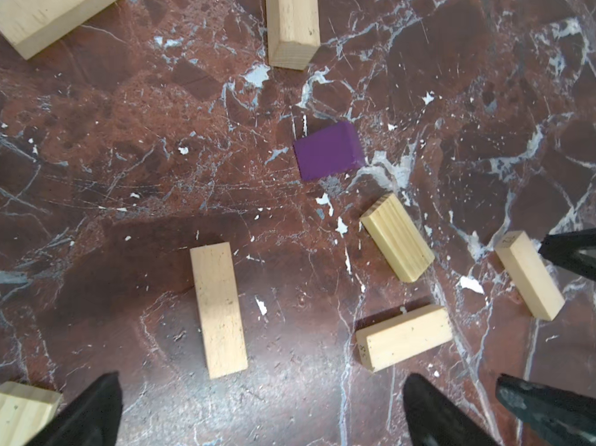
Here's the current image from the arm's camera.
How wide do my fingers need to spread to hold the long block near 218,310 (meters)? 0.025 m
